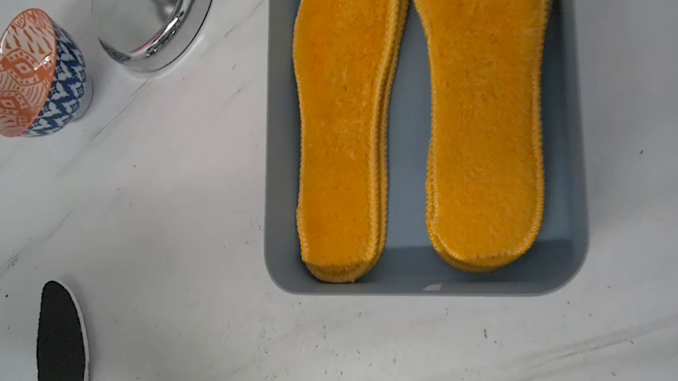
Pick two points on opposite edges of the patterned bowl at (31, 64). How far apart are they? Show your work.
True size ~ 12.2 cm
Edges: (15, 18), (50, 132)
Size in the image = sqrt((50 - 15)**2 + (132 - 18)**2) = 119 px
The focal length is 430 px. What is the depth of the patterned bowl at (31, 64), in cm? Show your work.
Distance = focal length * true size / size in the image = 430 * 12.2 / 119 = 44.1 cm
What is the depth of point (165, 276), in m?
0.379
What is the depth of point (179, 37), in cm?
38.5
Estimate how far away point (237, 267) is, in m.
0.343
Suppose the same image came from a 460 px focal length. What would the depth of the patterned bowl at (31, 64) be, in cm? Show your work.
Distance = focal length * true size / size in the image = 460 * 12.2 / 119 = 47.2 cm
